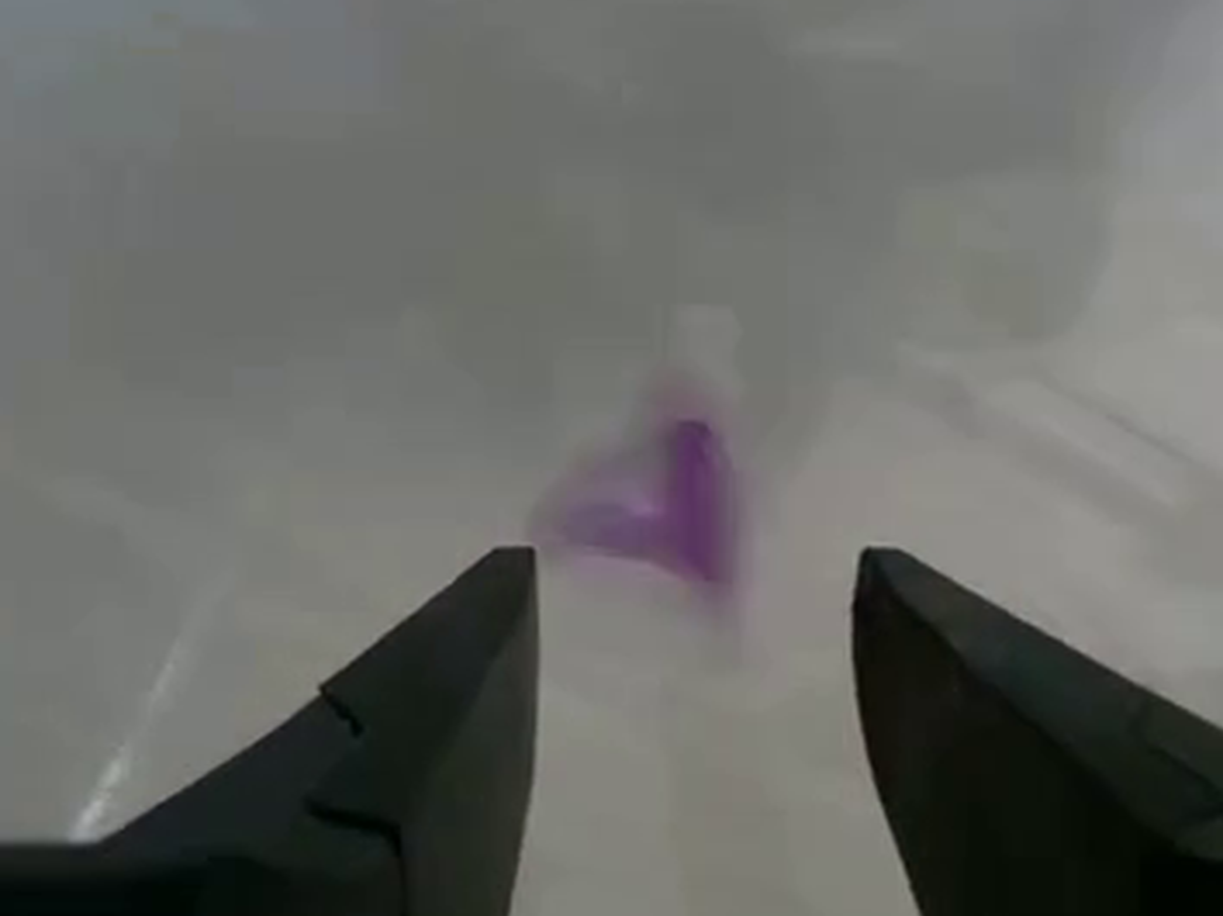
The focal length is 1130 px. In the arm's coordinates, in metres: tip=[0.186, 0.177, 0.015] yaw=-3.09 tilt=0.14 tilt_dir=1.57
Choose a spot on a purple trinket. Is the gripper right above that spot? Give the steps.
Purple trinket: pixel (658, 502)
Spot straight below the gripper: (710, 493)
Error right in the image ≈ -0.006 m
Error up in the image ≈ -0.001 m
Image right, in the arm's axes = (cos(yaw), sin(yaw)) = (cos(-3.09), sin(-3.09)) = (-0.999, -0.052)
Image up, in the arm's axes = (-sin(yaw), cos(yaw)) = (0.052, -0.999)
Move = error right * image right + error up * image up = -0.006 * (-0.999, -0.052) + (-0.001) * (0.052, -0.999) = (0.006, 0.001) m
New position = tip + move = (0.186, 0.177) + (0.006, 0.001) = (0.192, 0.178) m
Length of the move = sqrt(0.006^2 + 0.001^2) = 0.006 m
Lined up (within 0.02 m)? 0.006 < 0.02, so yes
